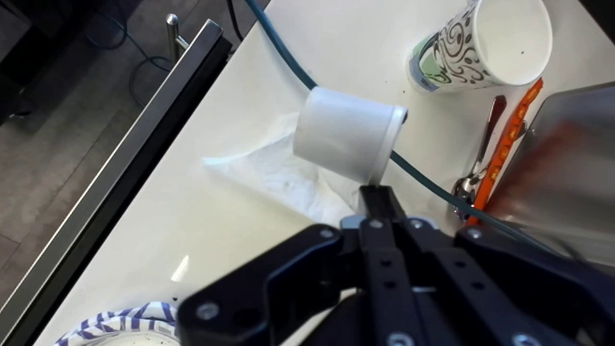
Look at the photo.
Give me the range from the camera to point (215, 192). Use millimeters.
330 mm

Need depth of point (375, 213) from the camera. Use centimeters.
14 cm

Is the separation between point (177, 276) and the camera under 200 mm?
no

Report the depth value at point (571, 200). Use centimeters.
35 cm

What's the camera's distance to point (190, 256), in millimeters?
323 mm

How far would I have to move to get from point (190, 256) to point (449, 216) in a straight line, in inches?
11 in

